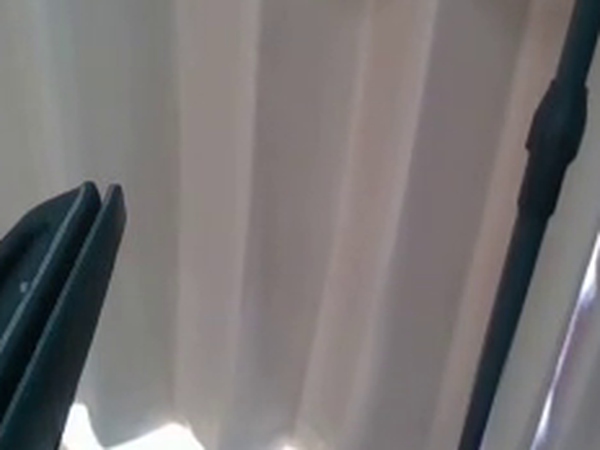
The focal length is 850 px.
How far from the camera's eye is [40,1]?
94.3 centimetres

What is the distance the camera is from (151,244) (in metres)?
1.119

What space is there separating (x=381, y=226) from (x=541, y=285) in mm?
195

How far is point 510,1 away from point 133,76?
0.432m

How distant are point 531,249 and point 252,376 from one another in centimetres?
66.2

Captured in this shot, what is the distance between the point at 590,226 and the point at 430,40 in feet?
0.872

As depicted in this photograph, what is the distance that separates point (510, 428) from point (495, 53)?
19.52 inches

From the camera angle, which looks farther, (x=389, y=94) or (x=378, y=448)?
(x=378, y=448)

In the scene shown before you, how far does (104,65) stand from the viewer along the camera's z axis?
0.980 meters

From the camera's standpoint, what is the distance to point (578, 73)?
527 millimetres

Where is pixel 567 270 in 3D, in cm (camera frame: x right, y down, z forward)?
(29.6, 4.9, 93.0)

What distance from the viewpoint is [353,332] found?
108.9 centimetres

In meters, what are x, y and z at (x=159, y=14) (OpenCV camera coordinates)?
(-0.153, -0.229, 0.942)

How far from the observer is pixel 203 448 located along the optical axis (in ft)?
4.323

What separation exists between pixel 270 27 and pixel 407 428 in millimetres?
588

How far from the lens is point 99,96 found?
3.295 ft

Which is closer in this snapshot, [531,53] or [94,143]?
[531,53]

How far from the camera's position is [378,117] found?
3.017ft

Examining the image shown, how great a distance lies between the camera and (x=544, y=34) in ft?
2.735

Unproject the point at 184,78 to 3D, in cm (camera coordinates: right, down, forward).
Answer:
(-13.1, -16.6, 97.9)
